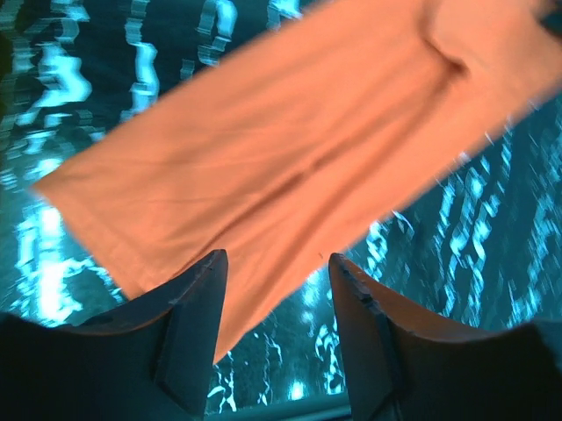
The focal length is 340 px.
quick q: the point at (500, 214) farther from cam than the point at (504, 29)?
yes
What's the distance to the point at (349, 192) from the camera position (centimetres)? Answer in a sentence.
It's roughly 34.2 cm from the lens.
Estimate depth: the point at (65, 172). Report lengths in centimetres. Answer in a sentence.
I'd say 24.7 cm.
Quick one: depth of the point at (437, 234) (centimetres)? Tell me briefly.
41.1 cm.
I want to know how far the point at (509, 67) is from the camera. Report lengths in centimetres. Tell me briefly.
Roughly 38.1 cm.
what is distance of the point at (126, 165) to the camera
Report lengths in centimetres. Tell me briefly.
About 26.2 cm.
